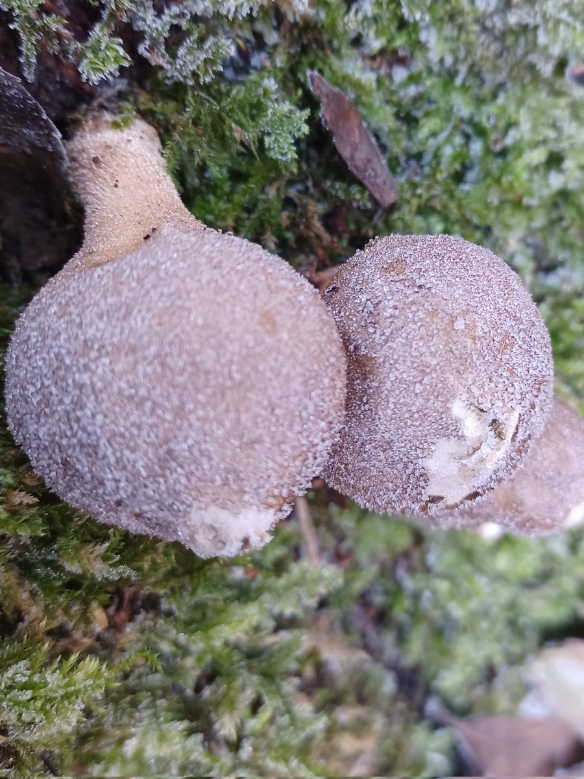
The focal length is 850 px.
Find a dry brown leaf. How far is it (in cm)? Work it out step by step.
Pixel: (353, 140)
Endpoints: (313, 71), (392, 204)
Apparent span = sqrt((392 - 313)^2 + (204 - 71)^2) = 155 px
True span: about 1.5 cm
Distance from the camera = focal length * true span / apparent span = 850 * 1.5 / 155 = 8.2 cm
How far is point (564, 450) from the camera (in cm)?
8.7
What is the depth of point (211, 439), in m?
0.064
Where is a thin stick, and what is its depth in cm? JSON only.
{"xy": [307, 530], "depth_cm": 10.1}
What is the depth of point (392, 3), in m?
0.082
